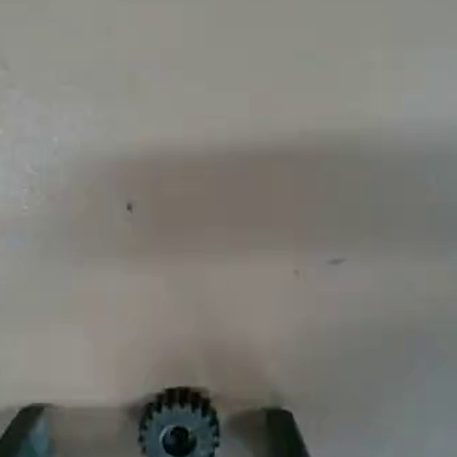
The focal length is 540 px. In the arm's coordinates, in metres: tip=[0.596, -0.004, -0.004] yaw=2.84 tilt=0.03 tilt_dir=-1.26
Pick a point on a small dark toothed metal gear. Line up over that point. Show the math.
Small dark toothed metal gear: at (179, 432)
Spot straight below the gripper: (156, 429)
Error right in the image ≈ 0.006 m
Error up in the image ≈ 0.003 m
Image right, in the arm's axes = (cos(yaw), sin(yaw)) = (cos(2.84), sin(2.84)) = (-0.955, 0.297)
Image up, in the arm's axes = (-sin(yaw), cos(yaw)) = (-0.297, -0.955)
Move = error right × image right + error up × image up = 0.006 × (-0.955, 0.297) + 0.003 × (-0.297, -0.955) = (-0.007, -0.001) m
Target = tip + move = (0.596, -0.004) + (-0.007, -0.001) = (0.589, -0.005) m
Length of the move = √((-0.007)² + (-0.001)²) = 0.007 m
Lined up before moving (within 0.02 m)? 0.007 < 0.02, so yes
